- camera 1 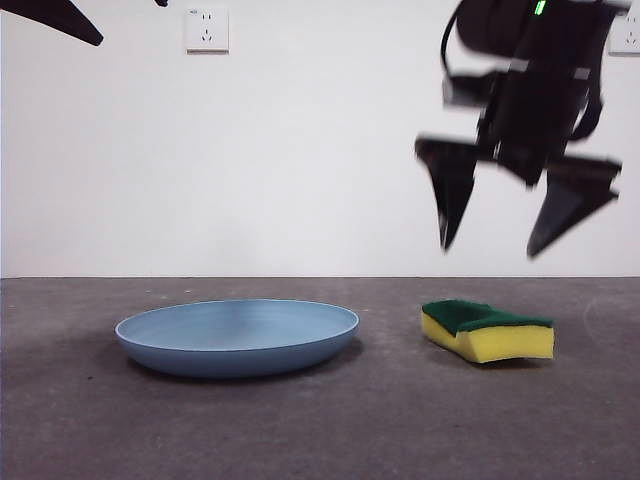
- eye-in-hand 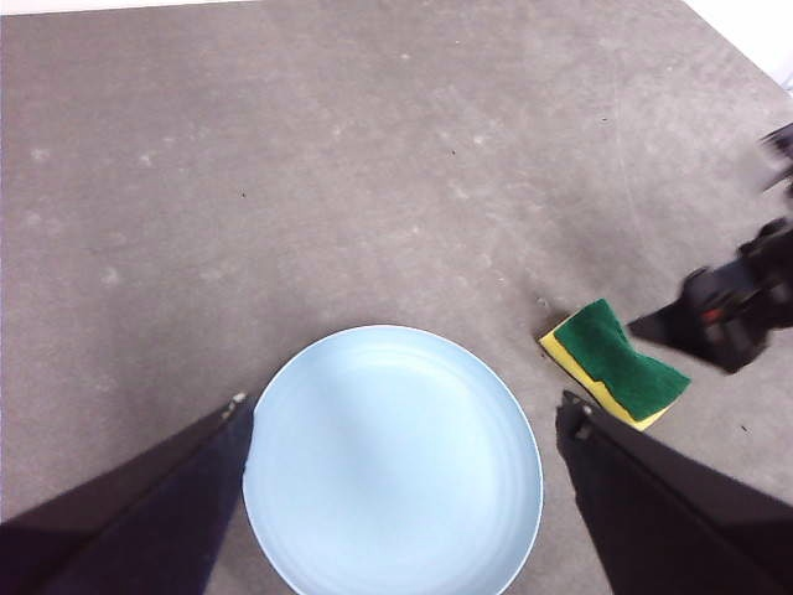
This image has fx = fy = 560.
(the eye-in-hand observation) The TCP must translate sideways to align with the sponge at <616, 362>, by 171 millimeters right.
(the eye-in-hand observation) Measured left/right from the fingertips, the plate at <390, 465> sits 11 millimeters left.
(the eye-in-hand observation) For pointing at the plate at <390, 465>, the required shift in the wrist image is down.
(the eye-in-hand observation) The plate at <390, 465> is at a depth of 395 millimeters.
